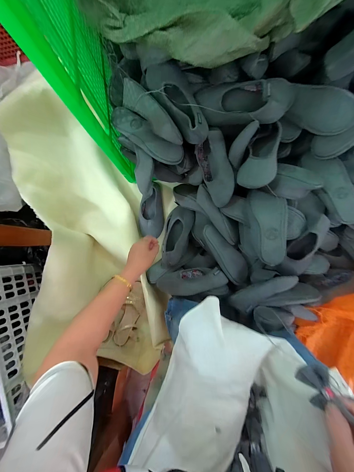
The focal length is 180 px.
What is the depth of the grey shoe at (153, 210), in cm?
73.7
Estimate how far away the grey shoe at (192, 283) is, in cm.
62.1
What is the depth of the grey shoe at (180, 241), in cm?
67.6
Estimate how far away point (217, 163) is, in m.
0.53
